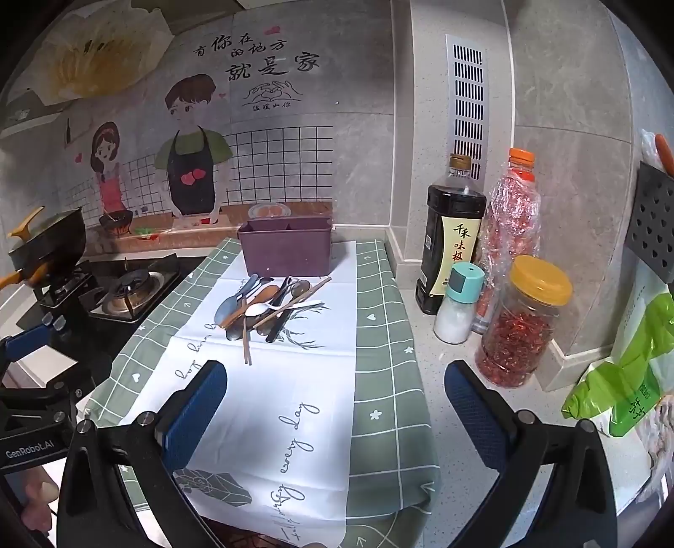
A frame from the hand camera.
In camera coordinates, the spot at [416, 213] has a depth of 0.434 metres.
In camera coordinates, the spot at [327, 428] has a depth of 0.252 metres.
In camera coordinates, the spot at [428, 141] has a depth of 0.364 metres.
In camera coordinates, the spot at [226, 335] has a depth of 0.380 metres.
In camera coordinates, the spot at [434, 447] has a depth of 0.200 metres.
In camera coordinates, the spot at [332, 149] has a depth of 0.555 metres.
